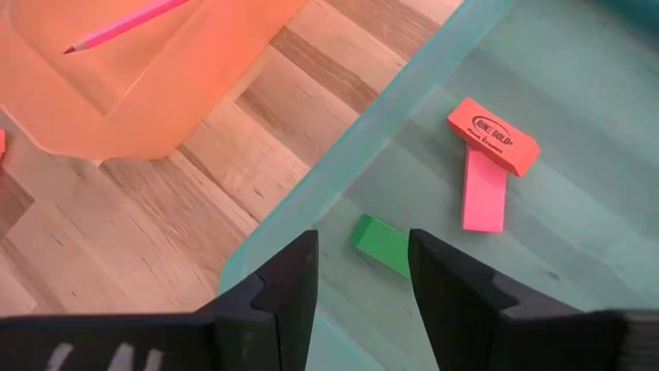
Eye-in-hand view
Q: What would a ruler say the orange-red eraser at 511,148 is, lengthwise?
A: 0.050 metres.
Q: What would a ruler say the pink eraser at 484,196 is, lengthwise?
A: 0.042 metres.
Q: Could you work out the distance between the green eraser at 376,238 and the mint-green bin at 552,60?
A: 0.147 metres.
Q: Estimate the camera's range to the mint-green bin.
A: 0.194 metres.
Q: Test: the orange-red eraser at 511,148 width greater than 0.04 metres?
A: No.
